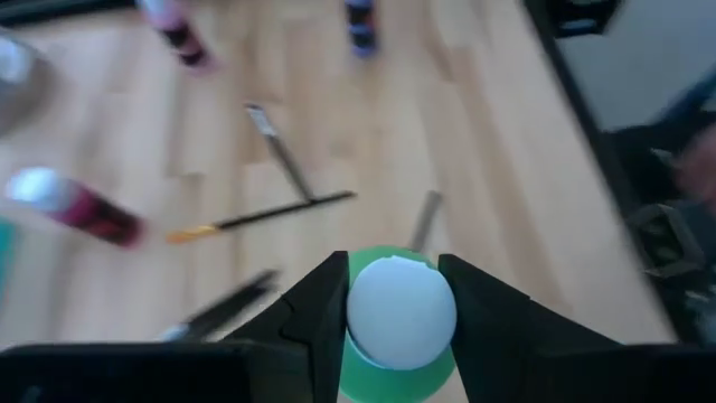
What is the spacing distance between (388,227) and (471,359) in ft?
0.765

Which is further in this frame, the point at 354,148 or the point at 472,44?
the point at 472,44

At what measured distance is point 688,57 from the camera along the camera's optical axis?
668 millimetres

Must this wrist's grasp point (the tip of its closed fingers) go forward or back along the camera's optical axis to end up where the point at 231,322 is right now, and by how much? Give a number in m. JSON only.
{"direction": "forward", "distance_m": 0.184}

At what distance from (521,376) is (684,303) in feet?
0.934

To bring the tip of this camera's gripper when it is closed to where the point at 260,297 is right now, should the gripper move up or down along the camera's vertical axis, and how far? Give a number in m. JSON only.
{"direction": "down", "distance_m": 0.057}

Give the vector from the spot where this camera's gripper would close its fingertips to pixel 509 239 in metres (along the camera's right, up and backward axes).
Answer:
(0.113, -0.009, -0.189)

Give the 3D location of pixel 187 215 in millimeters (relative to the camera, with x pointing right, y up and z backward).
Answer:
(-164, -10, -341)

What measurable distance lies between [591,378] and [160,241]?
358 millimetres

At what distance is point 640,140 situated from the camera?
22.14 inches

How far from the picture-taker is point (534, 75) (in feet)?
1.199

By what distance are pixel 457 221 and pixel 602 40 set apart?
65.8cm

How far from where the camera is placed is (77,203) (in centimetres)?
27.2

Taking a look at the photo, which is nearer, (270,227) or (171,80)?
(270,227)

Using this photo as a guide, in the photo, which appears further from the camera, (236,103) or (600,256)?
(236,103)

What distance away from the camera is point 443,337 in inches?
3.29

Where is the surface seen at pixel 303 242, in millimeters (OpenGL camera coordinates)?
(-50, -33, -317)

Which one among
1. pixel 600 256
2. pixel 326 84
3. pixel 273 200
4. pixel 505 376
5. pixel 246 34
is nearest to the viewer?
pixel 505 376

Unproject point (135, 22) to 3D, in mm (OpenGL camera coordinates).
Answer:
(-294, 238, -468)

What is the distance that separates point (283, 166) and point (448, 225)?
0.540ft

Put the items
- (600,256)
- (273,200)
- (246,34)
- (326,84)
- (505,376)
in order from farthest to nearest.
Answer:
(246,34) → (326,84) → (273,200) → (600,256) → (505,376)

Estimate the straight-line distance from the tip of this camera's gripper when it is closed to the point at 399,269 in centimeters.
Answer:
2.1

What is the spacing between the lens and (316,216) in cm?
32.6

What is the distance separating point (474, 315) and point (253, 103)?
1.200ft

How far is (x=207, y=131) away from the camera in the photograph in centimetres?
38.0

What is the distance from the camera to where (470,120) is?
0.351 metres

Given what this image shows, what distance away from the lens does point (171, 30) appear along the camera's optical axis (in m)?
0.363
